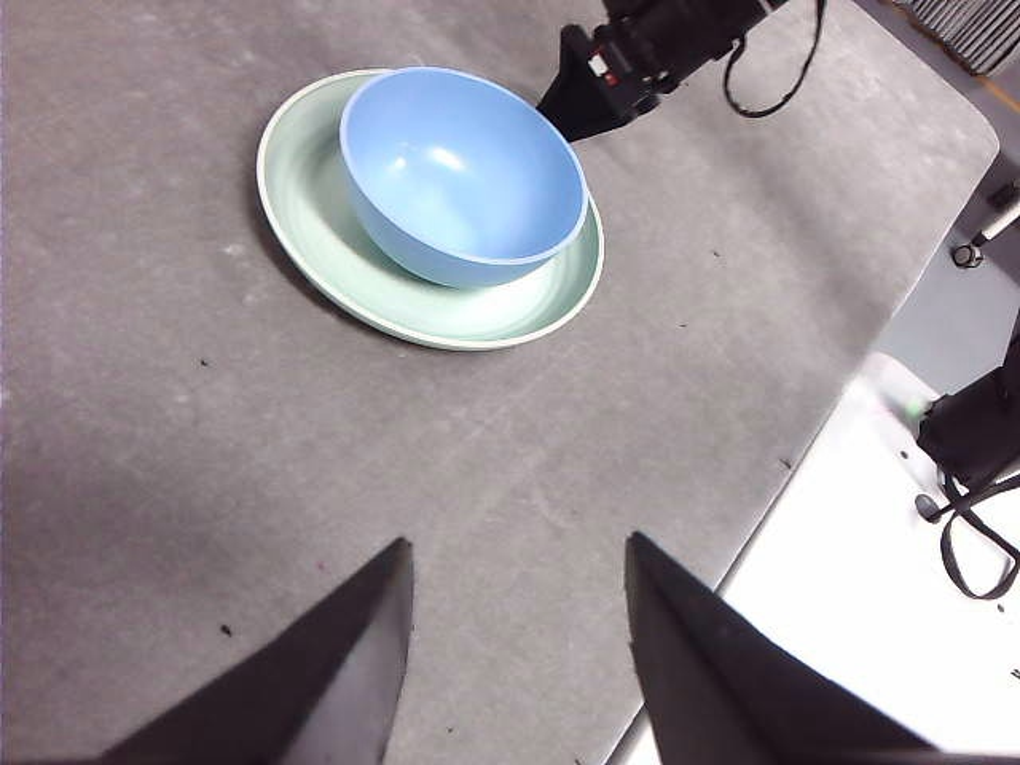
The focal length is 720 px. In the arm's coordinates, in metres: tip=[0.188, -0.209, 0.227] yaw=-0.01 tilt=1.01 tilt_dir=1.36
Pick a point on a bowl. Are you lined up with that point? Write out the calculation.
Bowl: pixel (464, 174)
Spot straight below the gripper: (363, 754)
Error right in the picture ≈ 0.017 m
Error up in the picture ≈ 0.316 m
Picture right, in the arm's axes = (cos(yaw), sin(yaw)) = (cos(-0.01), sin(-0.01)) = (1.000, -0.010)
Picture up, in the arm's axes = (-sin(yaw), cos(yaw)) = (0.010, 1.000)
Move = error right × picture right + error up × picture up = 0.017 × (1.000, -0.010) + 0.316 × (0.010, 1.000) = (0.020, 0.316) m
New position = tip + move = (0.188, -0.209) + (0.020, 0.316) = (0.208, 0.107) m
Length of the move = √(0.020² + 0.316²) = 0.317 m
Lined up (within 0.02 m)? 0.317 ≥ 0.02, so no
